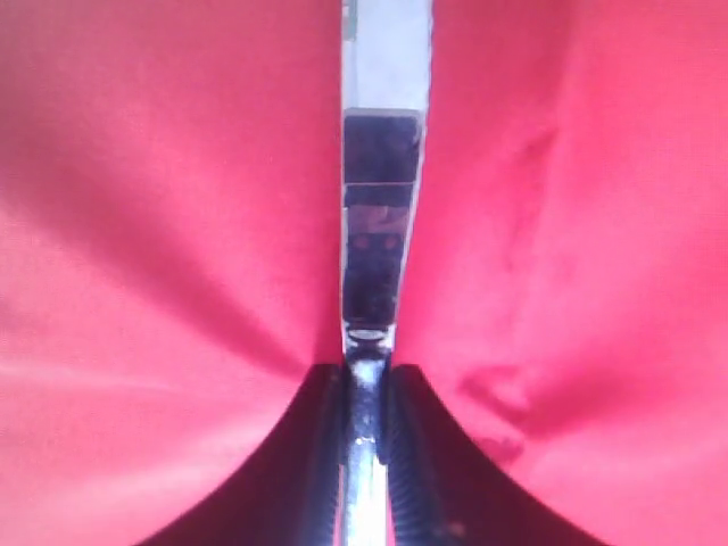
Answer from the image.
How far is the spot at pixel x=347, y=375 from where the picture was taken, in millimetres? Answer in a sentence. Seen from the camera, the spot at pixel x=347, y=375 lies at a depth of 112 millimetres.
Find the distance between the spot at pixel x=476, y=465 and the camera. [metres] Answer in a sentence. The camera is separated from the spot at pixel x=476, y=465 by 0.079 metres.
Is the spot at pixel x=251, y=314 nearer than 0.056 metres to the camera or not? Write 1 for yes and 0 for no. 0
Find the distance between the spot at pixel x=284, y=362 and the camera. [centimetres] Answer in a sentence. The spot at pixel x=284, y=362 has a depth from the camera of 11.9 centimetres.
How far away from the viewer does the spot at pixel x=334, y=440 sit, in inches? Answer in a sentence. In camera coordinates, the spot at pixel x=334, y=440 has a depth of 3.8 inches.
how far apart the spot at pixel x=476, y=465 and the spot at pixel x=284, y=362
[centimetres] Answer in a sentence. The real-world distance between the spot at pixel x=476, y=465 and the spot at pixel x=284, y=362 is approximately 5.2 centimetres.
